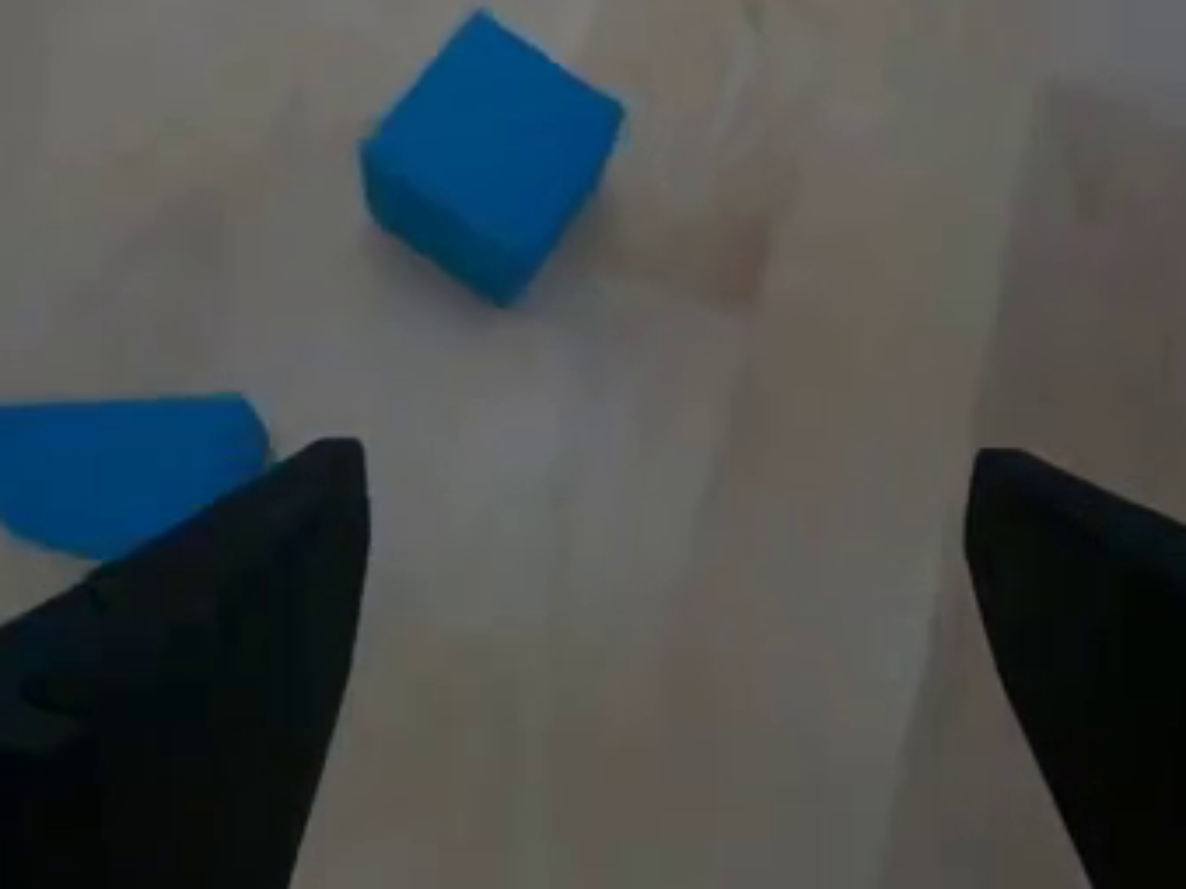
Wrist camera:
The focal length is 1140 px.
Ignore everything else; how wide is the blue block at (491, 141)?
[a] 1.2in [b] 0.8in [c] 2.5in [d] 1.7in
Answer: [a]
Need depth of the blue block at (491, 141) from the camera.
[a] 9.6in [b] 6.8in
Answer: [b]
